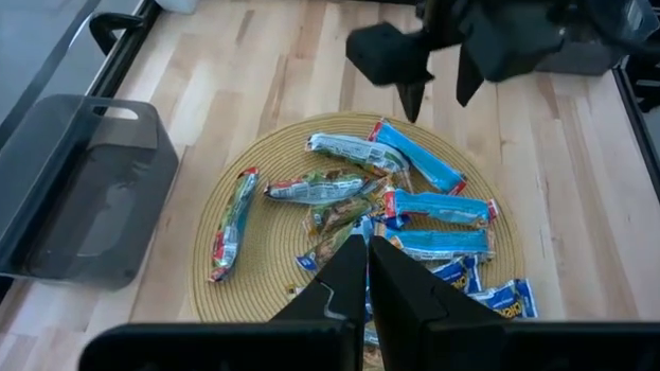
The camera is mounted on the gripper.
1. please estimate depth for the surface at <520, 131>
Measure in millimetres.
It's roughly 456 millimetres from the lens.
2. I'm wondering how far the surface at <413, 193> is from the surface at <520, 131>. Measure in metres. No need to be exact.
Roughly 0.19 metres.
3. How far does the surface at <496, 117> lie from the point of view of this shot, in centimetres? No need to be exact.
Around 47 centimetres.
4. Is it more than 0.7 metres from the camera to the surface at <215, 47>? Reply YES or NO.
NO
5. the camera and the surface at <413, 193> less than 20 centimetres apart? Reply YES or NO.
NO
